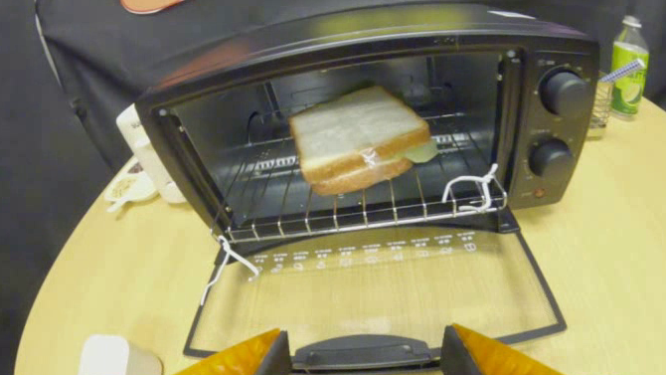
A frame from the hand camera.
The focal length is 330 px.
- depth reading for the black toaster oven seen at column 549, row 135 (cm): 20
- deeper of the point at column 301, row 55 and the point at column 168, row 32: point at column 168, row 32
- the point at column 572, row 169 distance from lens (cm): 21
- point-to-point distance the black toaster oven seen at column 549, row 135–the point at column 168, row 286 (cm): 39
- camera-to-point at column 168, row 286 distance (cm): 30
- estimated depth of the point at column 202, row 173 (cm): 26
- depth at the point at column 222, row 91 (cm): 20
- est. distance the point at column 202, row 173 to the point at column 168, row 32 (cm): 66
